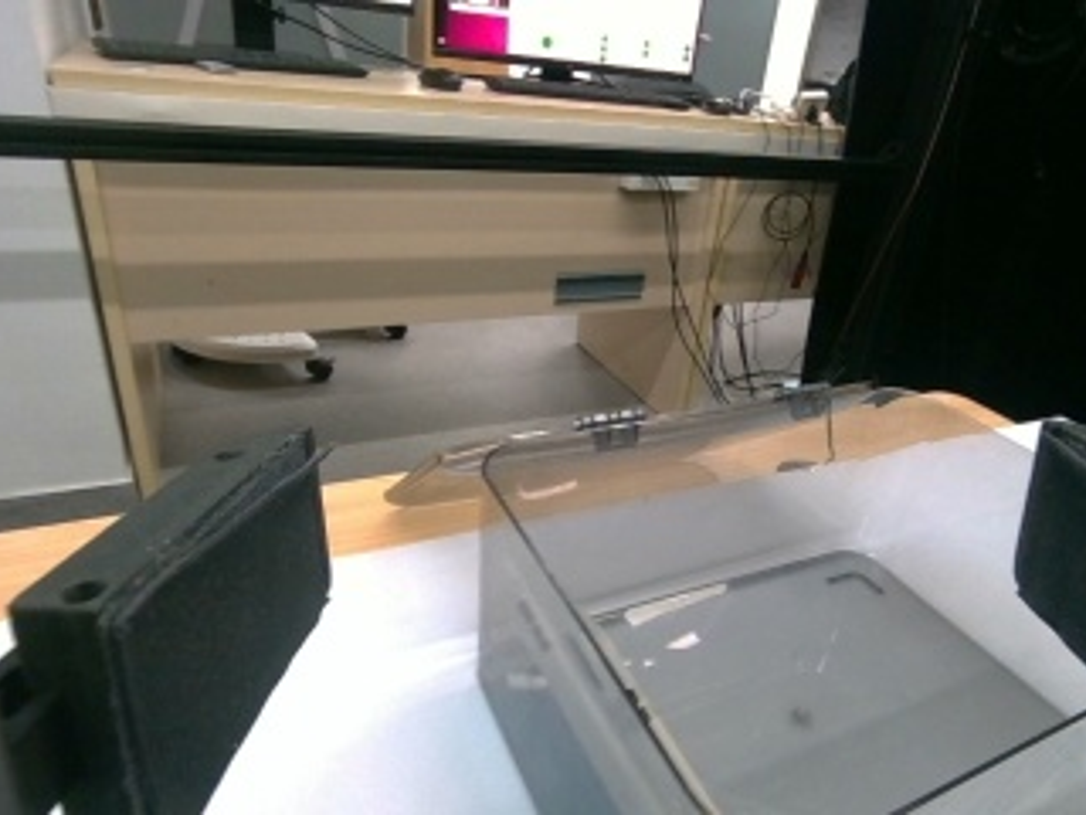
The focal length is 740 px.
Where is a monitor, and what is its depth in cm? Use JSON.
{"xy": [554, 35], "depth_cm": 159.9}
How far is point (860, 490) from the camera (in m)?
0.39
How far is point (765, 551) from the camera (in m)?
0.39
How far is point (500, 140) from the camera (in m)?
1.02
